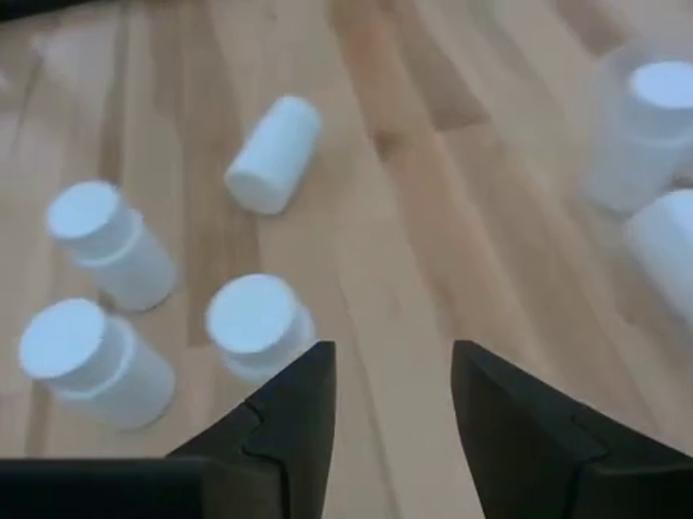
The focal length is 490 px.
**Before the grasp: does the cap at (x=71, y=341) fit within a 3 in grip aperture? Write 1 for yes and 0 for no.**
1

